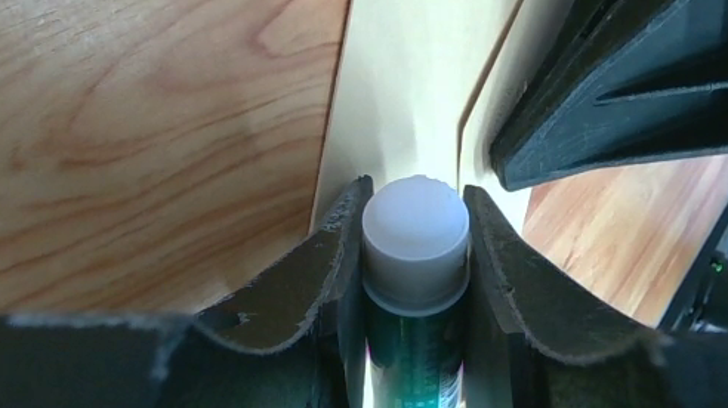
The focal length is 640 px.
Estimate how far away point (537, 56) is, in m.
0.204
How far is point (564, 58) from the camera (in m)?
0.185
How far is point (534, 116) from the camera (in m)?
0.185
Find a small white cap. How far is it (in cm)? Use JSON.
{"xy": [415, 219], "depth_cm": 10.5}
